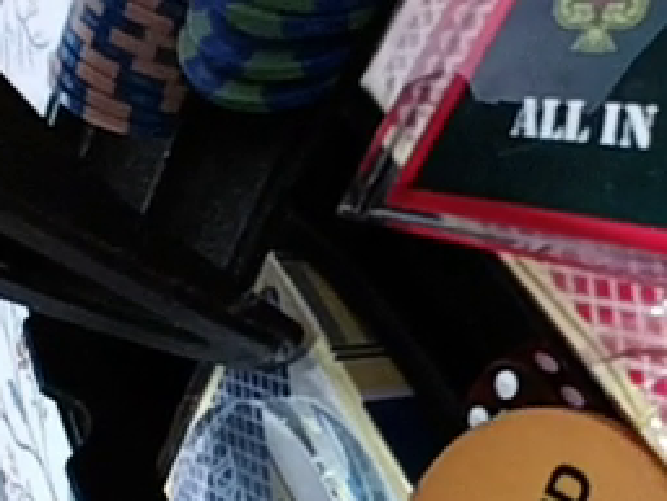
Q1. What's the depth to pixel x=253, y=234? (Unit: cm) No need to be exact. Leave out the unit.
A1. 15

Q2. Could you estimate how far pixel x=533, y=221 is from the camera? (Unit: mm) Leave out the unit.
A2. 97

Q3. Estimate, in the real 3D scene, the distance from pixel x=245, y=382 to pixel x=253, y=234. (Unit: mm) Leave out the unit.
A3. 26

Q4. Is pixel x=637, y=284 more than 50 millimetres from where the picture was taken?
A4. Yes.

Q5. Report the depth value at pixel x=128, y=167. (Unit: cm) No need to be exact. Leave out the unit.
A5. 23

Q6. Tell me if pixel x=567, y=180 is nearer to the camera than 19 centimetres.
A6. Yes.

